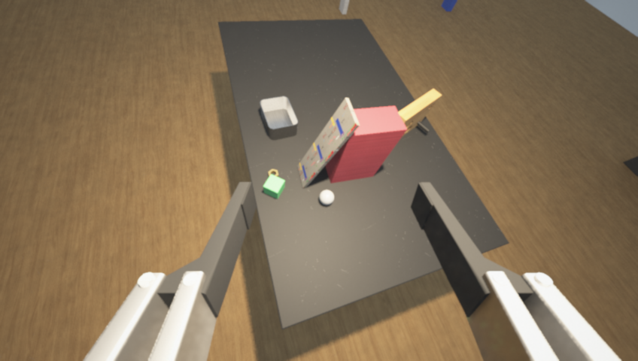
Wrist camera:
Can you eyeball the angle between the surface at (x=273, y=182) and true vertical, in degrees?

Approximately 90°

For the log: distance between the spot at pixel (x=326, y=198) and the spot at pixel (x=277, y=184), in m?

Approximately 0.102 m

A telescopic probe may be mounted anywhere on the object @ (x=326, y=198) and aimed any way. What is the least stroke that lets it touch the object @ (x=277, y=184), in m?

Approximately 0.076 m

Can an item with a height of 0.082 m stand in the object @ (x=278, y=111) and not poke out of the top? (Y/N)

N

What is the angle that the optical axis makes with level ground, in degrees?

Approximately 61°

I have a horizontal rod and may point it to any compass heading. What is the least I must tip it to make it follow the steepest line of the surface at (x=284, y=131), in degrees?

Approximately 90°

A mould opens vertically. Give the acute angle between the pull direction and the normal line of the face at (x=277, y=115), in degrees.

Approximately 0°

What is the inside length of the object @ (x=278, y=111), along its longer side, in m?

Approximately 0.090 m

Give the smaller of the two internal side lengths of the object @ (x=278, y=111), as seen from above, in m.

Approximately 0.066 m

